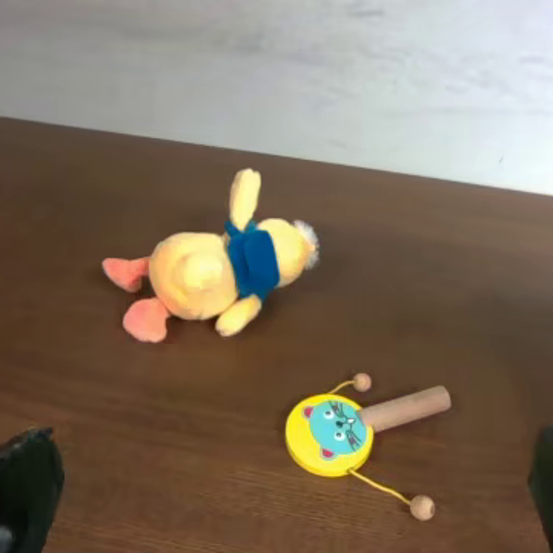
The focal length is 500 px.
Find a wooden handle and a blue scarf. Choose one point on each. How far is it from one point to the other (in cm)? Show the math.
Wooden handle: pixel (392, 413), depth ≈ 29.5 cm
Blue scarf: pixel (252, 254), depth ≈ 34.7 cm
Difference in the image plane ≈ 13.0 cm
Depth difference = 34.7 - 29.5 = 5.2 cm
Total distance = sqrt(difference in the image plane^2 + depth difference^2) = sqrt(13.0^2 + 5.2^2) = 14.0 cm
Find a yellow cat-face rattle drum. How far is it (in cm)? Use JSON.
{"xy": [331, 427], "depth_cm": 28.2}
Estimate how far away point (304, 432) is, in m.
0.281
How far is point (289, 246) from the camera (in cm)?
36.7
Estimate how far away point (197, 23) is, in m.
0.551
